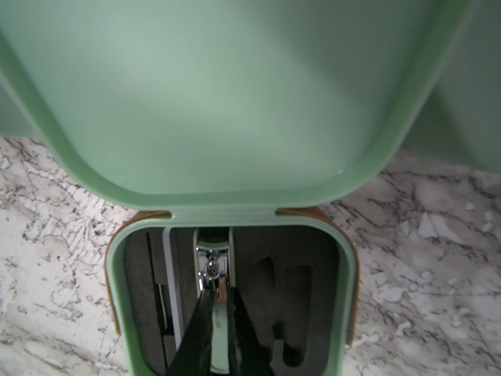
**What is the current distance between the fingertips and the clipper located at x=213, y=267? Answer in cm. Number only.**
1.7

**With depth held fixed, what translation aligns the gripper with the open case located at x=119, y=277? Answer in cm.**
left by 4.7, up by 0.9

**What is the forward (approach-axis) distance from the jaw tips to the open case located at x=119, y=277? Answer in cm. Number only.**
0.6

